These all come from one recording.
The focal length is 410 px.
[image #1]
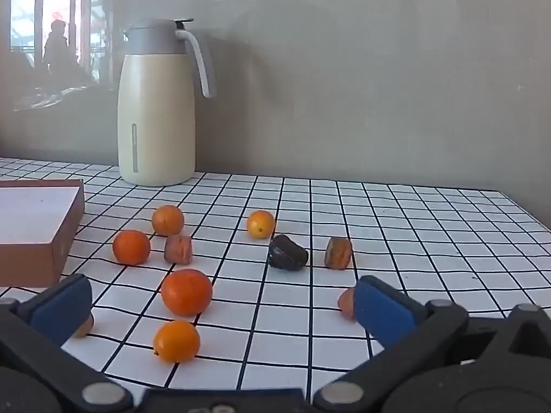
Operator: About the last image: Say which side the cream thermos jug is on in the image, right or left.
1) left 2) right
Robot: 1) left
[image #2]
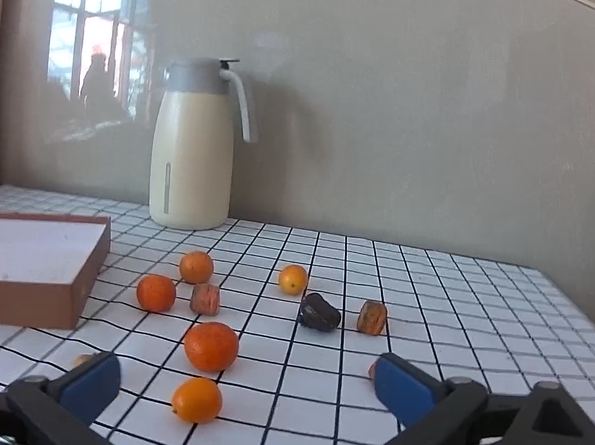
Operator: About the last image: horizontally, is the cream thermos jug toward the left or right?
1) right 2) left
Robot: 2) left
